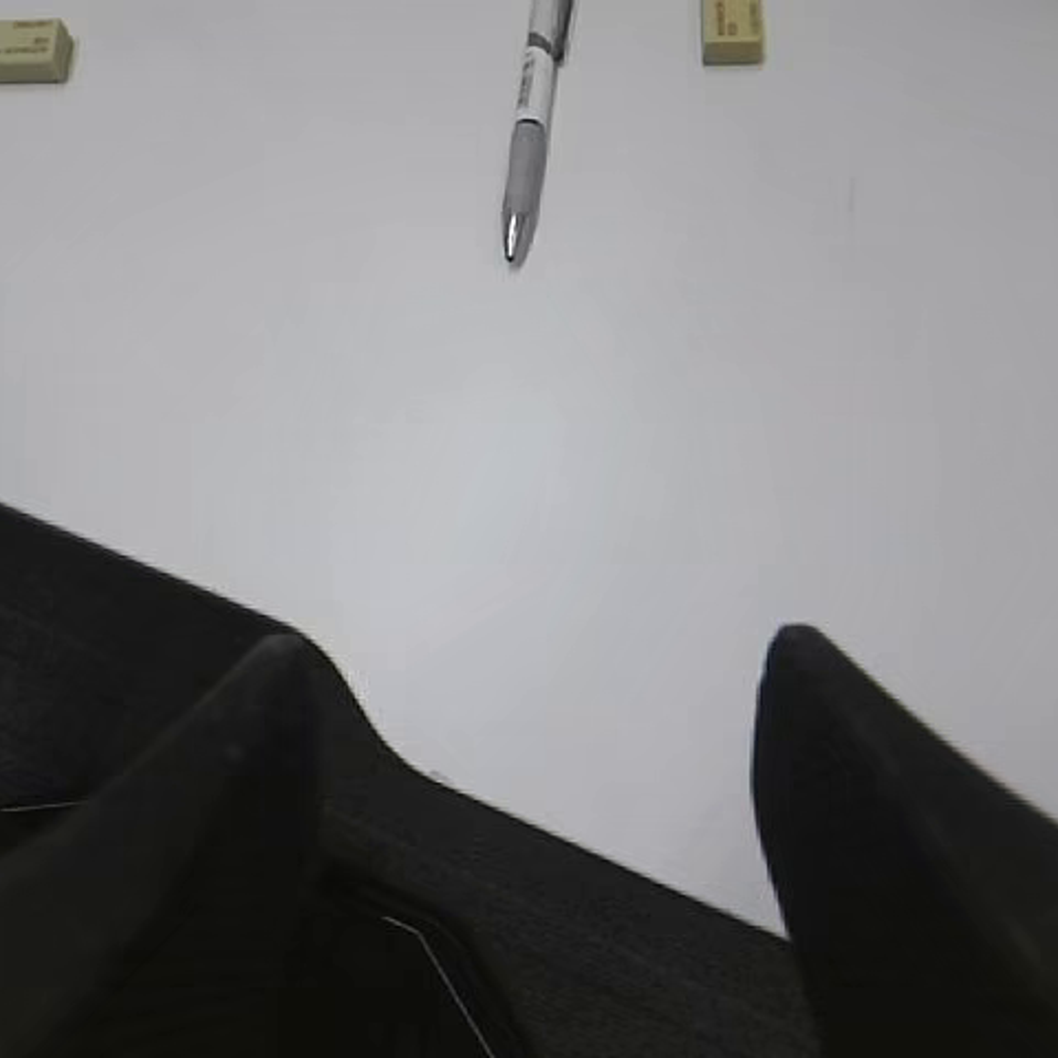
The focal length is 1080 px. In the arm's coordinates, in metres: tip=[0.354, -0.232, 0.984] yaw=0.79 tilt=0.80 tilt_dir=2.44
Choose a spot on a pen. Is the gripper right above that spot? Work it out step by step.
Pen: pixel (536, 135)
Spot straight below the gripper: (588, 829)
Offset right in the image ≈ -0.012 m
Offset up in the image ≈ 0.233 m
Image right, in the arm's axes = (cos(yaw), sin(yaw)) = (cos(0.79), sin(0.79)) = (0.704, 0.710)
Image up, in the arm's axes = (-sin(yaw), cos(yaw)) = (-0.710, 0.704)
Move = offset right * image right + offset up * image up = -0.012 * (0.704, 0.710) + 0.233 * (-0.710, 0.704) = (-0.174, 0.156) m
Target = tip + move = (0.354, -0.232) + (-0.174, 0.156) = (0.180, -0.076) m
Distance to move = sqrt((-0.174)^2 + 0.156^2) = 0.234 m
Lined up (within 0.02 m)? 0.234 >= 0.02, so no
